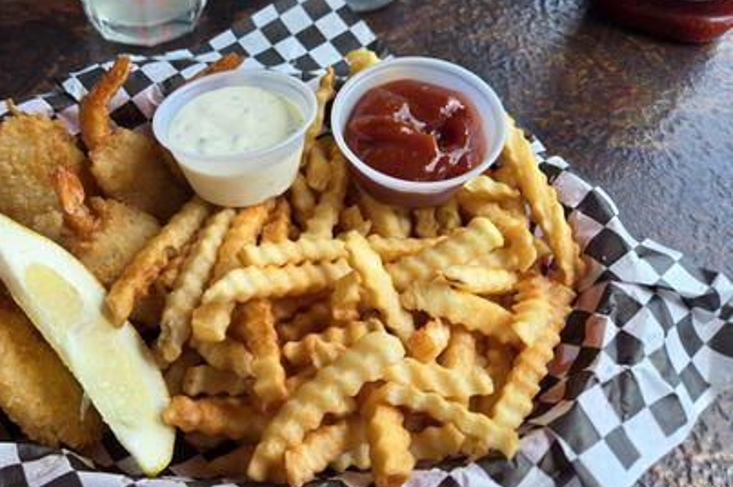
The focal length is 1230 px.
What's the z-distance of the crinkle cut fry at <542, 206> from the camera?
0.400m
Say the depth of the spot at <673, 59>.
0.521m
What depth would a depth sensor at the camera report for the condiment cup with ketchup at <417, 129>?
0.415m
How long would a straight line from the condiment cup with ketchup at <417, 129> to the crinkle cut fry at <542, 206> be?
0.049m
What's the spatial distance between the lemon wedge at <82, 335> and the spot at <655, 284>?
0.182m
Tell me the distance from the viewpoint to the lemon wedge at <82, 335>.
0.376m
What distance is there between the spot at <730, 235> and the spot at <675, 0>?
0.114m
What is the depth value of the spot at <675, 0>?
0.513m
